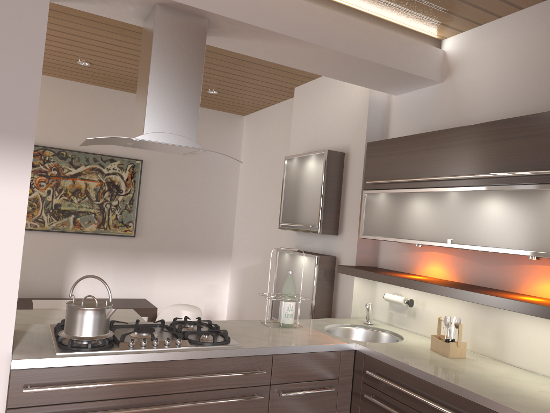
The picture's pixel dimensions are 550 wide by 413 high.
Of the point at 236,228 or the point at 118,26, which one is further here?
the point at 236,228

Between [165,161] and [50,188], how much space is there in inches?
45.0

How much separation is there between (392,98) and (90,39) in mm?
2197

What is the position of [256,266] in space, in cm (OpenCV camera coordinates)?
(-19, 61, 486)

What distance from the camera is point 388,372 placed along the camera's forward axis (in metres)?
2.27

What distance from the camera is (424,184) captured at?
8.25 feet

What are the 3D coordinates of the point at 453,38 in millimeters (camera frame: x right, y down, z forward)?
(1064, -1003, 2847)

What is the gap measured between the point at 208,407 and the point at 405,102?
2.22 metres

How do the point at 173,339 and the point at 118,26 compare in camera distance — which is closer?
the point at 173,339

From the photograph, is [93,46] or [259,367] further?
[93,46]

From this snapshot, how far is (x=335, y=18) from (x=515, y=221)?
1.36 m

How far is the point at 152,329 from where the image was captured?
227 cm

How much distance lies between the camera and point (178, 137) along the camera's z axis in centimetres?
219

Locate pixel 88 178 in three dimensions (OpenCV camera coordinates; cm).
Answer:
(-184, -27, 468)

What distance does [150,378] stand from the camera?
1967mm

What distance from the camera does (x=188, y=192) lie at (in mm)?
5184

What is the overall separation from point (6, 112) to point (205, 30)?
95cm

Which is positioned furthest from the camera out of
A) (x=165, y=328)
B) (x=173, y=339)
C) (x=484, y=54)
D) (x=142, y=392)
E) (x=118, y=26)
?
(x=118, y=26)

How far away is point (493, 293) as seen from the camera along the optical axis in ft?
7.25

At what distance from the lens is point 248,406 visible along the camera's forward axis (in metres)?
2.21

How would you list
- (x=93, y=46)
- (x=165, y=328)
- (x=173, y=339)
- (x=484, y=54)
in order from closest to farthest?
(x=173, y=339)
(x=165, y=328)
(x=484, y=54)
(x=93, y=46)

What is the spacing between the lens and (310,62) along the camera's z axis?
2.73m

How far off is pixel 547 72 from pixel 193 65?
5.58ft
